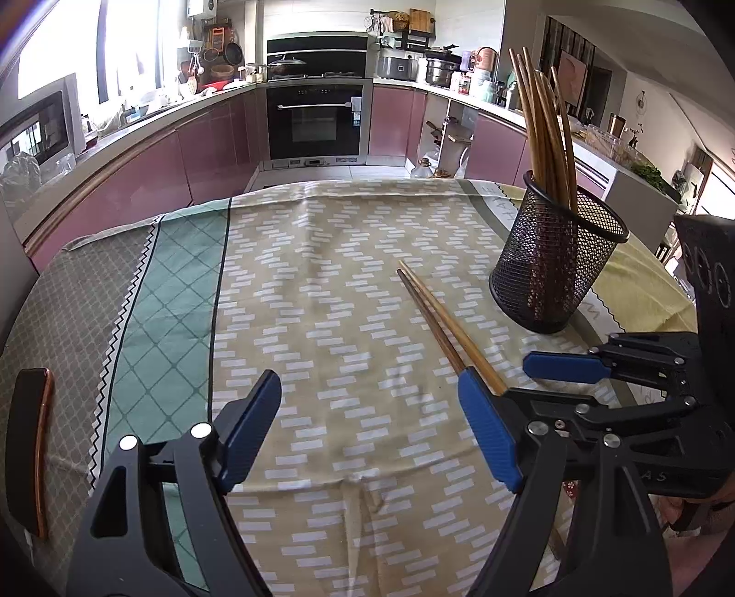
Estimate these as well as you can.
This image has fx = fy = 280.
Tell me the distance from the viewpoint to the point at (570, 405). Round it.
4in.
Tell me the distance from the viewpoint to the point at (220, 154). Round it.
46in.
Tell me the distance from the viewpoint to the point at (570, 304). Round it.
7in.
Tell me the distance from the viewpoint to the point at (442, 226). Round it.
11in.
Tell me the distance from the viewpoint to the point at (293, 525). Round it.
4in.
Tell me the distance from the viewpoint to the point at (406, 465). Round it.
5in.
